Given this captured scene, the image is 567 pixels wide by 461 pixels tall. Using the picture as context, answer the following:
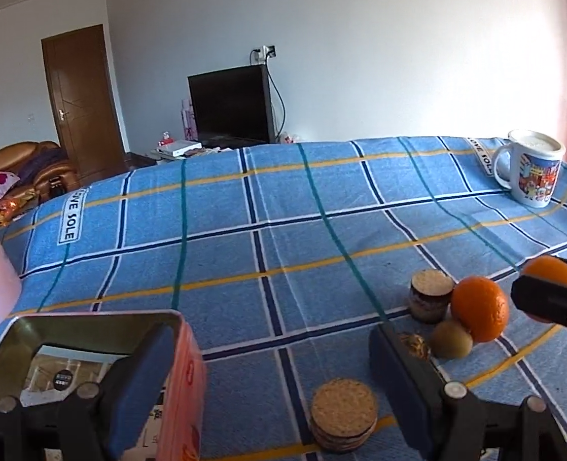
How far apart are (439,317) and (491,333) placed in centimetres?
4.3

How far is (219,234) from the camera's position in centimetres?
32.7

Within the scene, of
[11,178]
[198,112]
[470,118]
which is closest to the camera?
[470,118]

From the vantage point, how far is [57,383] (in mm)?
159

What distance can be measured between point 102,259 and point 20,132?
403.2 centimetres

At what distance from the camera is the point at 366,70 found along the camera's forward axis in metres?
1.22

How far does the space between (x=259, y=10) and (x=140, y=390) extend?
190.0 centimetres

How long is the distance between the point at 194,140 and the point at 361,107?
1365 millimetres

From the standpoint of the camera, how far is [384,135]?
1307 millimetres

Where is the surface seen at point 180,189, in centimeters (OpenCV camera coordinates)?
(-12.3, -5.0, 35.8)

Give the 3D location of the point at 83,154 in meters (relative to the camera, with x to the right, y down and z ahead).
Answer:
(-2.672, -1.064, 3.462)

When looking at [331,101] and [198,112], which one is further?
[198,112]

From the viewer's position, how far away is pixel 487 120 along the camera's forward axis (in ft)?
3.11

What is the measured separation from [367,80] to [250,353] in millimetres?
1350

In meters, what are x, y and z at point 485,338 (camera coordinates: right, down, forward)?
(0.134, 0.069, 0.164)

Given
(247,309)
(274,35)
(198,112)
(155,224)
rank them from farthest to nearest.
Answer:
(198,112), (274,35), (155,224), (247,309)

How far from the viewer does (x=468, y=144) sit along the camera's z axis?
43.7 cm

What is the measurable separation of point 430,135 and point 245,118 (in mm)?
994

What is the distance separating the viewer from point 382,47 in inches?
43.93

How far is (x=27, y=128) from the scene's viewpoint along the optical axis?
8.888ft

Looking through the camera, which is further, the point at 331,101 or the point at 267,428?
the point at 331,101

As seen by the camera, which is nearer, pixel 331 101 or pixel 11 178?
pixel 331 101

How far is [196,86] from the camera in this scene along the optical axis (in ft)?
6.07
